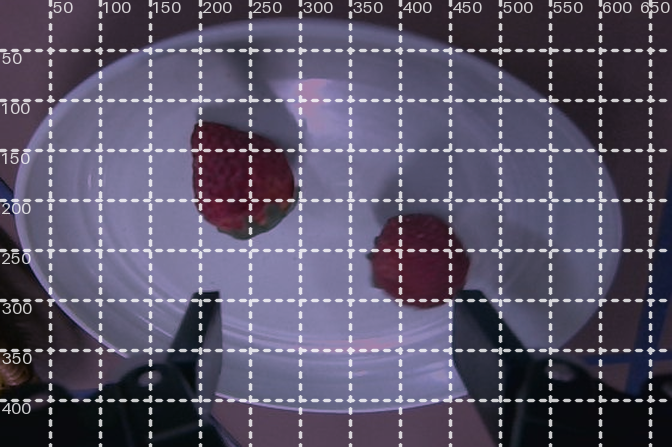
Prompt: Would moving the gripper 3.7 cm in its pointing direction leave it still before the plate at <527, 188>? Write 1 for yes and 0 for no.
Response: 0

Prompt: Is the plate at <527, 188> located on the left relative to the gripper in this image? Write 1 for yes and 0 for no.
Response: 0

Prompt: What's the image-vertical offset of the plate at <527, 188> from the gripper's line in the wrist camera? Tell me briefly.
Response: Nudge it 3.1 cm up.

